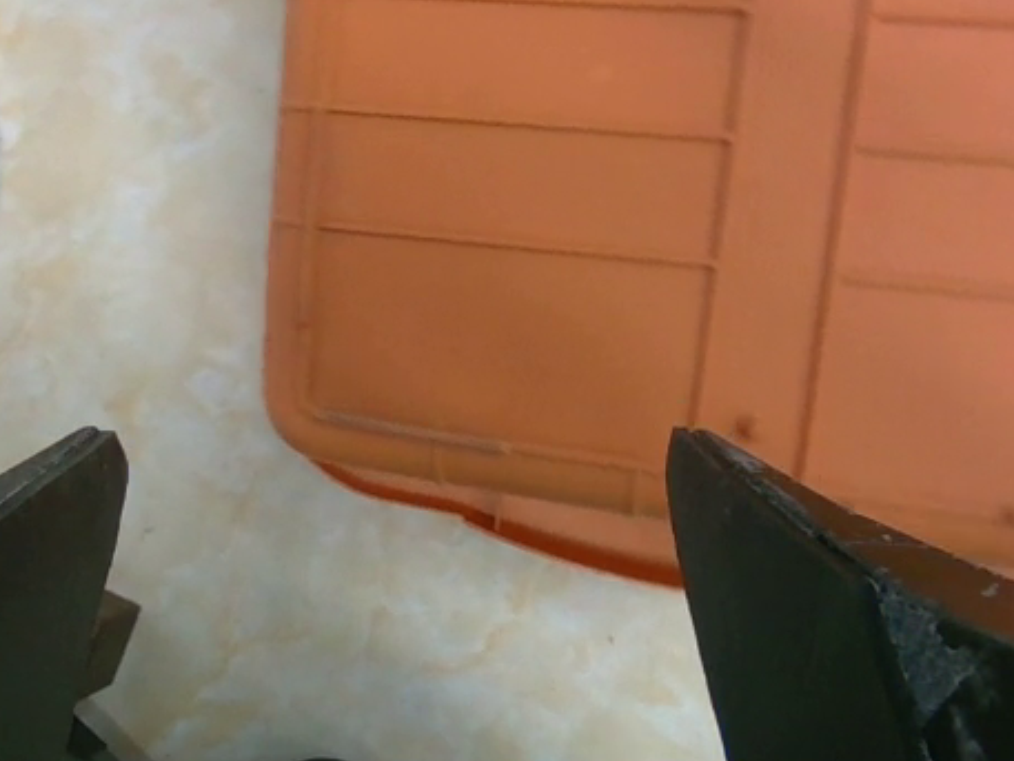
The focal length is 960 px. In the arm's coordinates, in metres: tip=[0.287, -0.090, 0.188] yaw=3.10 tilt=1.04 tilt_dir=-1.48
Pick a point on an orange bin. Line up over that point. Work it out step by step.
Orange bin: at (795, 149)
Where the gripper would land: (457, 465)
Gap right in the image ≈ 0.073 m
Gap up in the image ≈ 0.064 m
Image right, in the arm's axes = (cos(yaw), sin(yaw)) = (cos(3.10), sin(3.10)) = (-0.999, 0.042)
Image up, in the arm's axes = (-sin(yaw), cos(yaw)) = (-0.042, -0.999)
Move = gap right · image right + gap up · image up = 0.073 · (-0.999, 0.042) + 0.064 · (-0.042, -0.999) = (-0.076, -0.061) m
Target = tip + move = (0.287, -0.090) + (-0.076, -0.061) = (0.211, -0.151) m
Distance to move = √((-0.076)² + (-0.061)²) = 0.097 m
Already lined up (within 0.02 m)? 0.097 ≥ 0.02, so no
